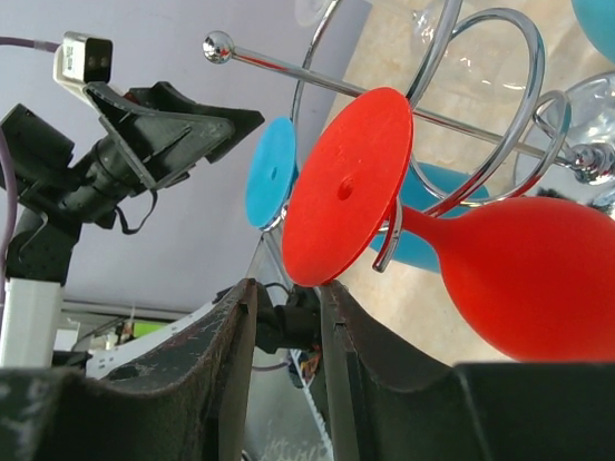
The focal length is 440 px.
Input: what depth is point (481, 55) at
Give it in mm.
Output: 456
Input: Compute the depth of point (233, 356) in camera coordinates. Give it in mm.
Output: 84
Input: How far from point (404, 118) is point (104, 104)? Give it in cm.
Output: 30.1
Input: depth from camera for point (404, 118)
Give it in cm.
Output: 13.1
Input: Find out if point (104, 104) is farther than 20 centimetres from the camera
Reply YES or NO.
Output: YES
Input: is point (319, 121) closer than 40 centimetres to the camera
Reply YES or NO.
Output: NO
